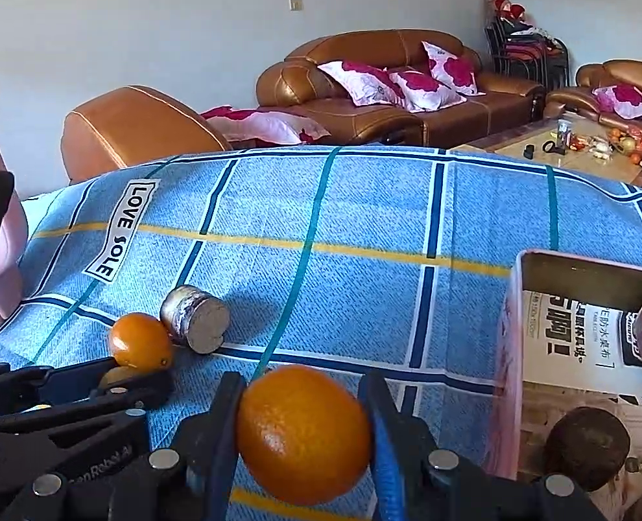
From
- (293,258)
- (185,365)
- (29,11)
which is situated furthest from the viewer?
(29,11)

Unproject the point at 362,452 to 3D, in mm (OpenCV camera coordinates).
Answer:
(11, 48, 91)

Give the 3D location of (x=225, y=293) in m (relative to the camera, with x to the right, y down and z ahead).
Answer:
(-0.060, 0.021, 0.249)

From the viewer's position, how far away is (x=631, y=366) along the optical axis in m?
0.165

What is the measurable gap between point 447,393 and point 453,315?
54 mm

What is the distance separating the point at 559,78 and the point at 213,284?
3993 millimetres

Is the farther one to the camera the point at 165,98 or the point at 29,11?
the point at 29,11

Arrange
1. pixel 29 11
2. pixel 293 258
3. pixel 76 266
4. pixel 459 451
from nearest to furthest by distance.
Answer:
1. pixel 459 451
2. pixel 293 258
3. pixel 76 266
4. pixel 29 11

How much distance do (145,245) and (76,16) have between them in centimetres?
208.9

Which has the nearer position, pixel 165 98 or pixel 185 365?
pixel 185 365

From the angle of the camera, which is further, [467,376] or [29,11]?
[29,11]

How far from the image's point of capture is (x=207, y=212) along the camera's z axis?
0.284 m

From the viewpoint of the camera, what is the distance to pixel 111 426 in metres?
0.108

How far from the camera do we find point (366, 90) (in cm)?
199.1

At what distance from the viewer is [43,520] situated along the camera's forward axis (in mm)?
46

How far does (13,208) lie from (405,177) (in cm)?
27.9

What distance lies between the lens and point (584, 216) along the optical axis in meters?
0.217

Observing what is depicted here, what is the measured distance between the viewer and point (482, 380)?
18.2 centimetres

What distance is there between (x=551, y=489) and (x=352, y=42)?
2.759 metres

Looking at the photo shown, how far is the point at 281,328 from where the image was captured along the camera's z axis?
0.225 metres

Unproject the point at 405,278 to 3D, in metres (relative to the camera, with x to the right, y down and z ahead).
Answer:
(0.051, 0.010, 0.236)

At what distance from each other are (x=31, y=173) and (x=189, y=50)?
112.0 centimetres

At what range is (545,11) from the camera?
116.21 inches
